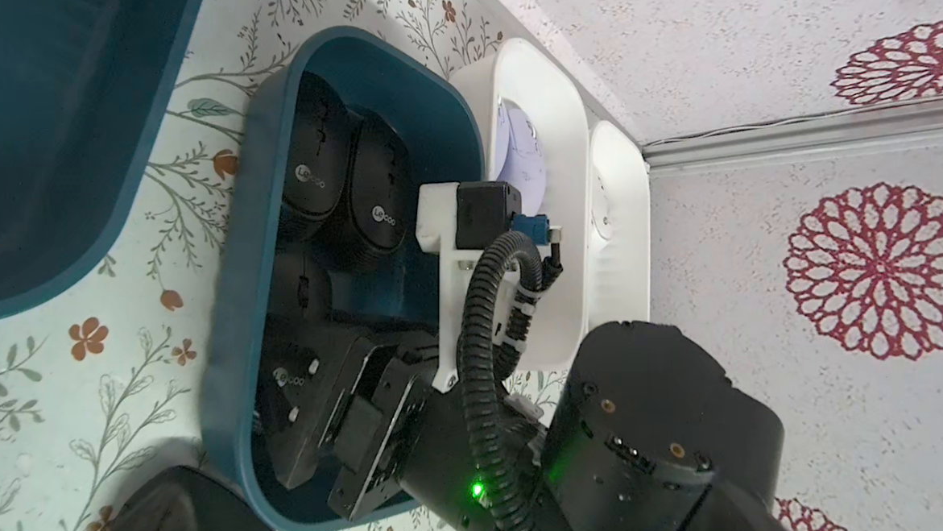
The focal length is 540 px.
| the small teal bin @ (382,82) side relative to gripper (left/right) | left |
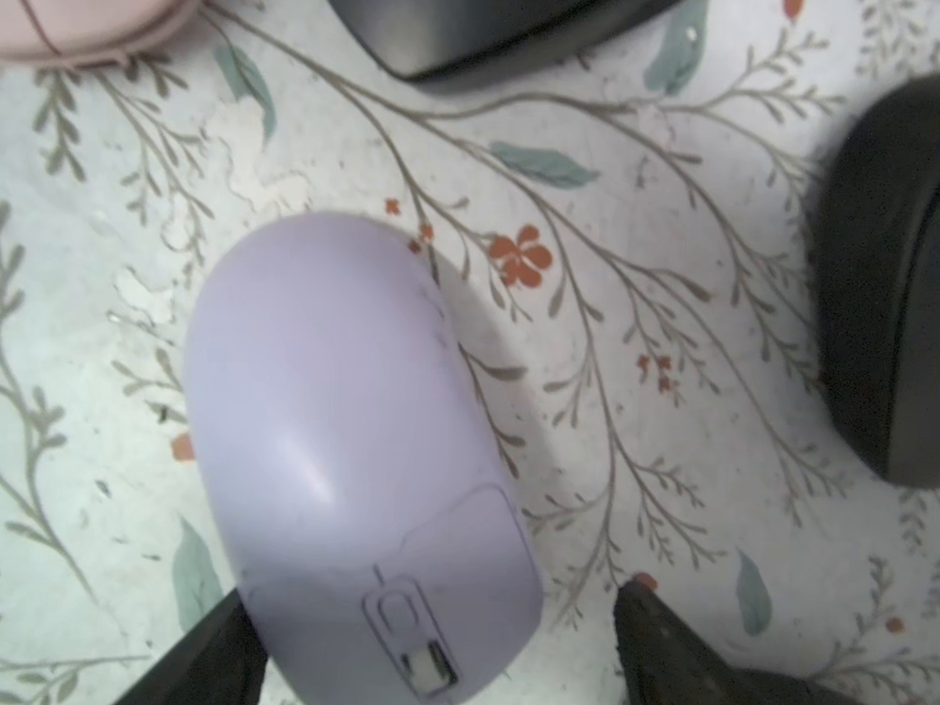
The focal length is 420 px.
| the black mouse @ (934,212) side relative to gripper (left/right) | right |
